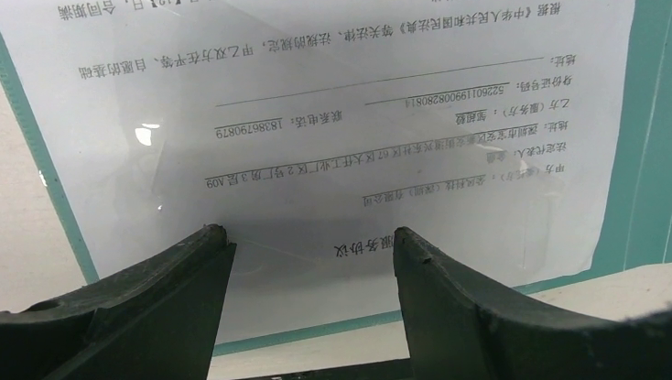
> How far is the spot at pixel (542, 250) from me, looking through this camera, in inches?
7.1 in
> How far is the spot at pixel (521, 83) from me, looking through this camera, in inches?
5.9 in
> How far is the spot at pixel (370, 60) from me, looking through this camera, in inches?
5.3 in
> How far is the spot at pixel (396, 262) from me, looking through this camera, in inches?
5.6 in
